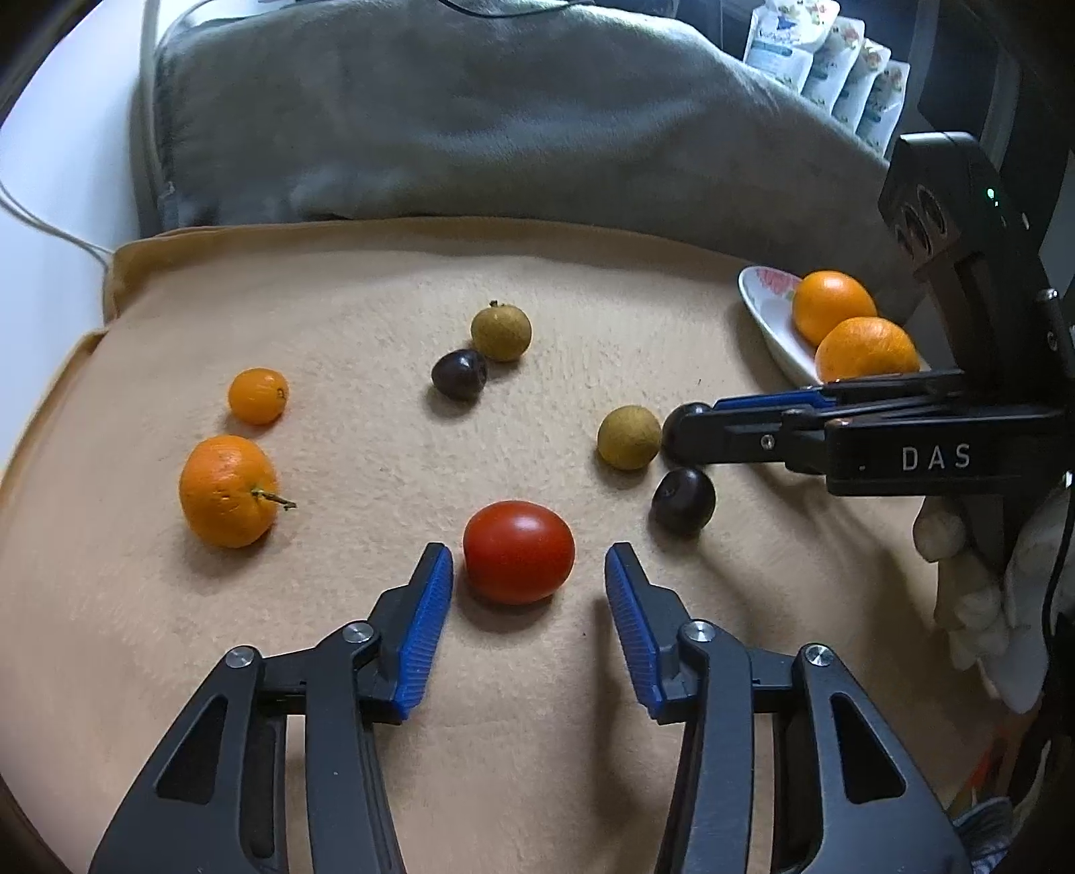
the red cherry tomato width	3 cm
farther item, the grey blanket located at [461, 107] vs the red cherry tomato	the grey blanket
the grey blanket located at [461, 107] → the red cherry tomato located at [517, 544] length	25 cm
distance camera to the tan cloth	9 cm
